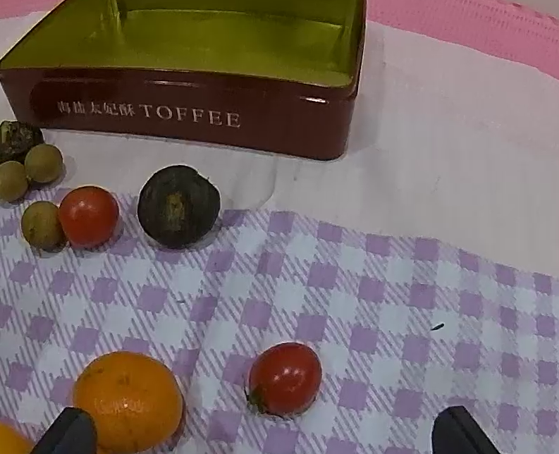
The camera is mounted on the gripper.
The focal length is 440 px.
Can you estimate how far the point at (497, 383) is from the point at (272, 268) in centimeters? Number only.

11.7

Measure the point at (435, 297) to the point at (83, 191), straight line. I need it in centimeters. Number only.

17.3

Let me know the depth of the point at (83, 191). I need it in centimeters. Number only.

18.9

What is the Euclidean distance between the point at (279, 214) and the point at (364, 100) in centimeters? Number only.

11.9

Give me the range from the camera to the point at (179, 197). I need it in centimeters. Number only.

19.2

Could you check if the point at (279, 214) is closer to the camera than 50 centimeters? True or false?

True.

